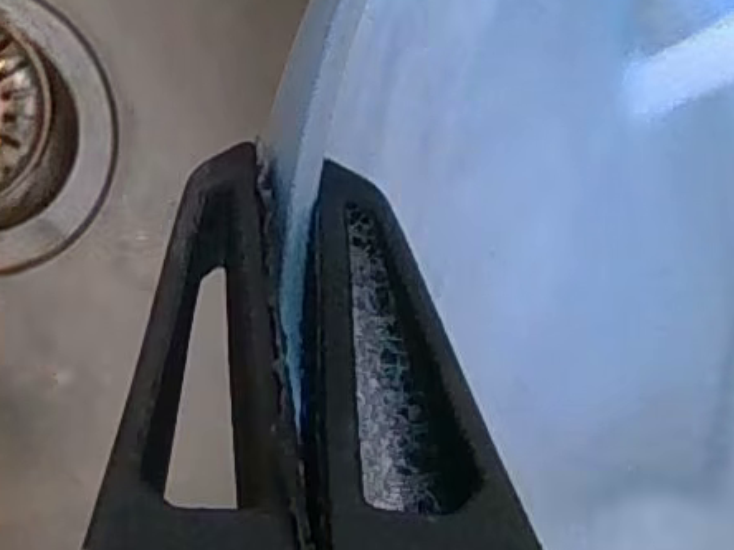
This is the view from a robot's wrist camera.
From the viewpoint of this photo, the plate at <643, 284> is 213 millimetres away.
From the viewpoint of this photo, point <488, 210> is 187 millimetres away.
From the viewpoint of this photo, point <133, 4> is 466 millimetres away.
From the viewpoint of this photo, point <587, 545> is 205 millimetres away.
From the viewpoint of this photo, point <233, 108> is 494 millimetres away.
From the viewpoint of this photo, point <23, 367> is 420 millimetres away.
